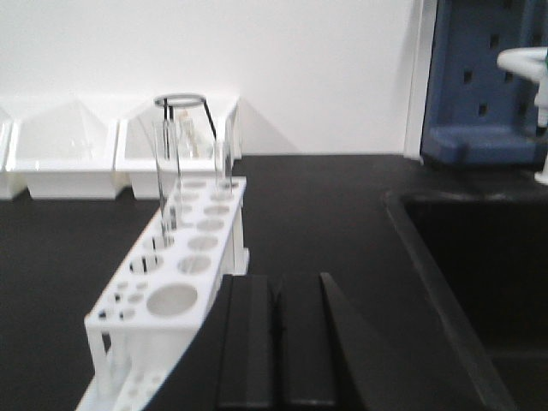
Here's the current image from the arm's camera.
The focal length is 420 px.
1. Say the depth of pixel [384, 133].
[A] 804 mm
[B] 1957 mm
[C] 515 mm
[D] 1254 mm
[A]
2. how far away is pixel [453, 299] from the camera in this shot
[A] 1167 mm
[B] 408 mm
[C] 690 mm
[B]
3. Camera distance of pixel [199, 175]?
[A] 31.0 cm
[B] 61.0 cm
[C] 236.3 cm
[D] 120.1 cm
[B]
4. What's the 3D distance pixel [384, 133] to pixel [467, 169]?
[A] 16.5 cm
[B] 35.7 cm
[A]
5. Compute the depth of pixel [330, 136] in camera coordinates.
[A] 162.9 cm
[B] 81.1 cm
[B]
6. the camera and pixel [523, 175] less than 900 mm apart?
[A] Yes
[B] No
[A]
